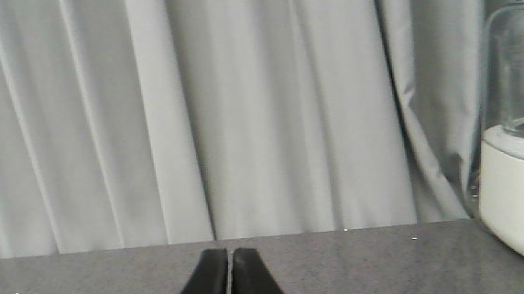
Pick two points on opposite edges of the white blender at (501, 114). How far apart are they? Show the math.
Actual size ≈ 34.9 cm
Edge pixels: (501, 8), (501, 239)
Size in pixels = 239 - 8 = 231 px
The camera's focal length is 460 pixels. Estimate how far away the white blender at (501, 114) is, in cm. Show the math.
Distance from the camera = focal length * actual size / size in pixels = 460 * 34.9 / 231 = 69.5 cm
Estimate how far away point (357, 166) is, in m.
0.82
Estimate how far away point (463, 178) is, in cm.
81.9
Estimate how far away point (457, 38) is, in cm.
73.9
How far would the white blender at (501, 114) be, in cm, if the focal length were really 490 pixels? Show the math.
Distance from the camera = focal length * actual size / size in pixels = 490 * 34.9 / 231 = 74.0 cm
